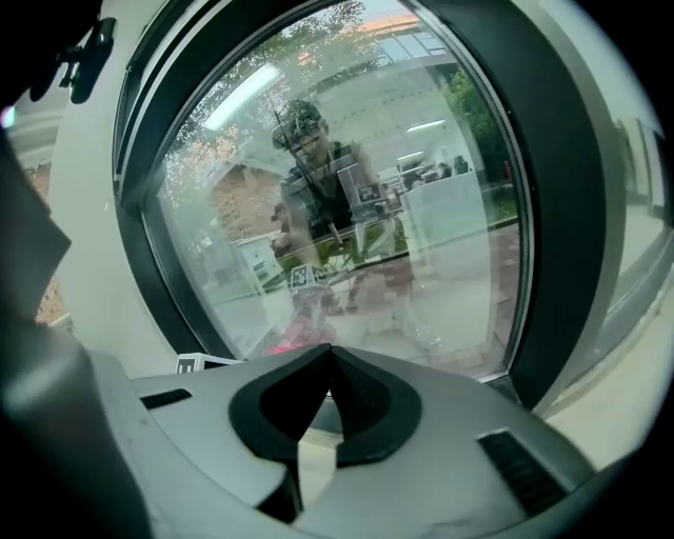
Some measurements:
Distance, pixel (x=207, y=310) to pixel (x=203, y=324)? Use cm. Format: JSON Answer: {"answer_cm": 6.5}
distance pixel (x=263, y=365) and pixel (x=356, y=385)
Use cm. Format: JSON Answer: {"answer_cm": 5.0}
Depth order question: does pixel (x=263, y=365) come after pixel (x=203, y=324) going away from the camera? Format: JSON Answer: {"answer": false}
Estimate depth: pixel (x=207, y=319). Use cm. Format: JSON Answer: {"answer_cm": 53.4}
what depth is pixel (x=273, y=365) at
Use cm. Format: JSON Answer: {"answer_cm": 7.1}
How far back from the lens is pixel (x=192, y=331)? Use cm. Format: JSON Answer: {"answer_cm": 45.4}
Measured from the camera, is pixel (x=207, y=310) farther than pixel (x=356, y=385)? Format: JSON Answer: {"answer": true}
Judging from the image, how far is pixel (x=207, y=319) from pixel (x=273, y=365)? Use cm. Format: JSON Answer: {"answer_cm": 69.5}
